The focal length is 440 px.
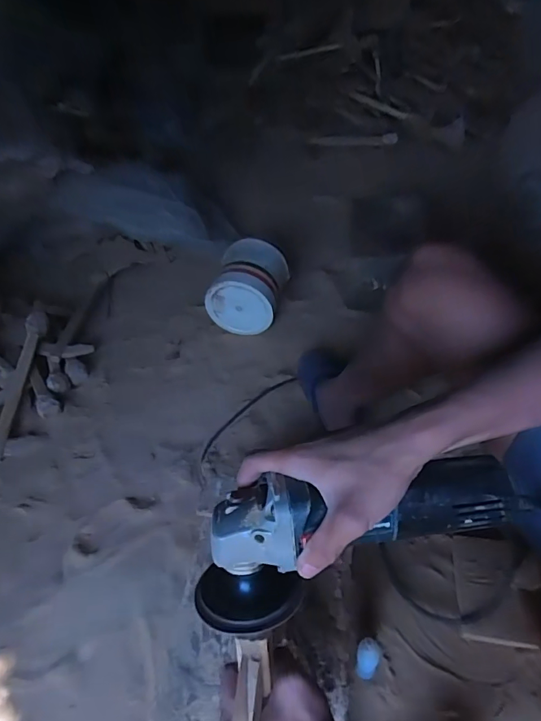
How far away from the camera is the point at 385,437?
32.7 centimetres

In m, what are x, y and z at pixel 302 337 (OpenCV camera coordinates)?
(0.084, -0.059, 1.147)

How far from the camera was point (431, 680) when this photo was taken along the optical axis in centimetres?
57.8

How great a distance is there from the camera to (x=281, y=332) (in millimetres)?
1180

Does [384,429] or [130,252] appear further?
[130,252]

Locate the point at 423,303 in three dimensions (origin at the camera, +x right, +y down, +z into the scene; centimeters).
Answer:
(16.5, -6.1, 47.7)

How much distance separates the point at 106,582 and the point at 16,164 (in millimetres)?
1053

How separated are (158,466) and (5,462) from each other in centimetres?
33.5

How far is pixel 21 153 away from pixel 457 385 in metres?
1.329

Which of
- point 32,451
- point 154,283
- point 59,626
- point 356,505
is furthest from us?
point 154,283

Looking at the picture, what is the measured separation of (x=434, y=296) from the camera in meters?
0.469

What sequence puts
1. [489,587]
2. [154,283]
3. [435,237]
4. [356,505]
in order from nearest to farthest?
1. [356,505]
2. [489,587]
3. [435,237]
4. [154,283]

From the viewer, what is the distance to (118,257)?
1.426 meters

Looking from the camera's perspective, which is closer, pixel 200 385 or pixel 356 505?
pixel 356 505

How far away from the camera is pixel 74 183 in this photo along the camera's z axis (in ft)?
4.051

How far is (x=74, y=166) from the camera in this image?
122.9cm

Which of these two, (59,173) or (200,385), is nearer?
(200,385)

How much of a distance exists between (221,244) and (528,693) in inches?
50.80

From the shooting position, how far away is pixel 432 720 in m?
0.542

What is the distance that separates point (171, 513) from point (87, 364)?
52.8 cm

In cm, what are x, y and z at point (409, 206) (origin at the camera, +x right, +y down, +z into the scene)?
(38.0, -41.8, 121.6)

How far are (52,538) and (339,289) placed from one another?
0.902 meters

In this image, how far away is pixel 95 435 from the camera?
97.0 cm
